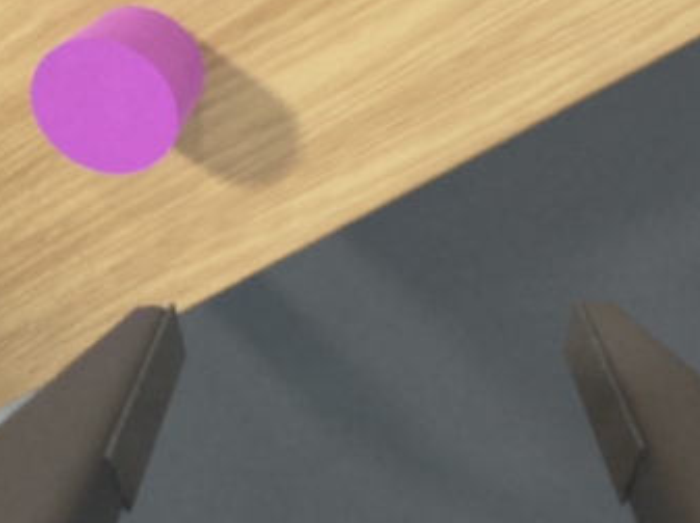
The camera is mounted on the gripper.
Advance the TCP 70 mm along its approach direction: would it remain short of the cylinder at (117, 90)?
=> No
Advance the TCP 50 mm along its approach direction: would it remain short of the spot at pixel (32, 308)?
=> Yes
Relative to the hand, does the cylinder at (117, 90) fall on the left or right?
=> Left
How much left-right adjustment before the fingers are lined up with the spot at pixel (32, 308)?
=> Left: 0.108 m
